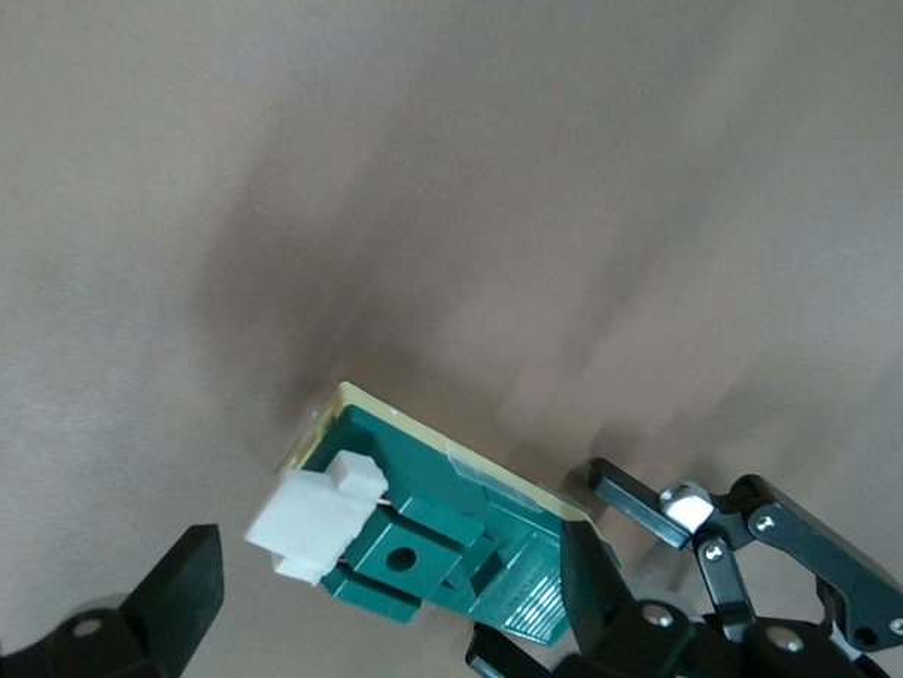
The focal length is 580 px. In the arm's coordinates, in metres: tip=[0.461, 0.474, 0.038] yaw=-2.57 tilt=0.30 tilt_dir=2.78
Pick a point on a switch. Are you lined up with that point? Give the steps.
Switch: pixel (449, 552)
Where the gripper would land: (391, 532)
Gap right in the image ≈ 0.016 m
Gap up in the image ≈ -0.008 m
Image right, in the arm's axes = (cos(yaw), sin(yaw)) = (cos(-2.57), sin(-2.57)) = (-0.841, -0.541)
Image up, in the arm's axes = (-sin(yaw), cos(yaw)) = (0.541, -0.841)
Move = gap right * image right + gap up * image up = 0.016 * (-0.841, -0.541) + (-0.008) * (0.541, -0.841) = (-0.018, -0.002) m
Goal = tip + move = (0.461, 0.474) + (-0.018, -0.002) = (0.443, 0.472) m
Distance to move = sqrt((-0.018)^2 + (-0.002)^2) = 0.018 m
Lined up (within 0.02 m)? 0.018 < 0.02, so yes
